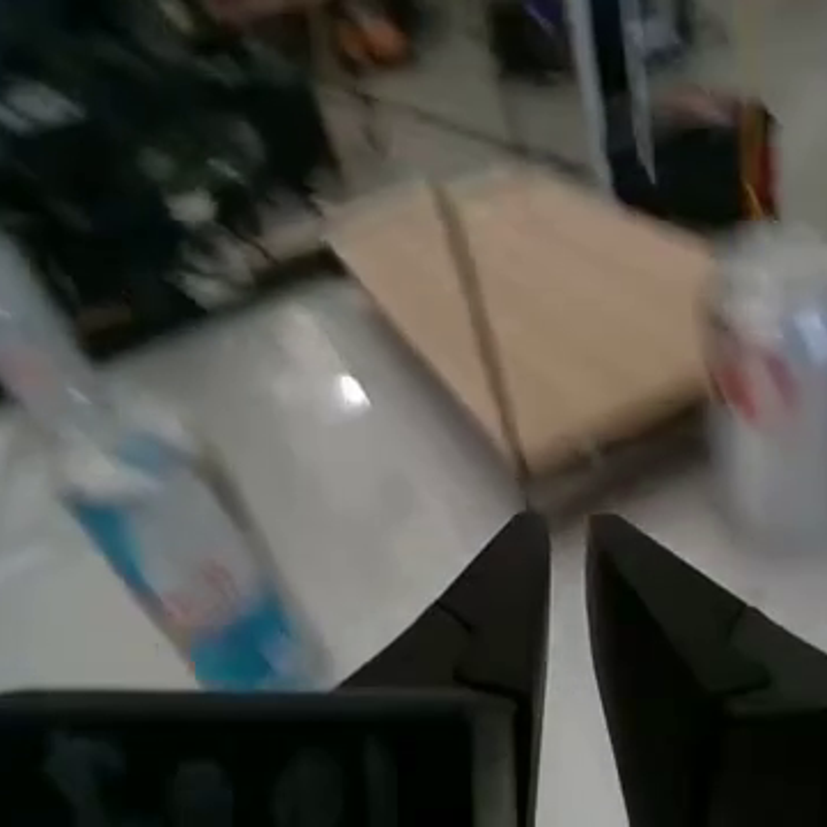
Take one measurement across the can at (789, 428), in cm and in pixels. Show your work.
Real span ≈ 14.0 cm
Edges: (789, 223), (789, 540)
Span in the image = 540 - 223 = 317 px
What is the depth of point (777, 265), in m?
0.287
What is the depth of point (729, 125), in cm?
222.4
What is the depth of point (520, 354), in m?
0.423
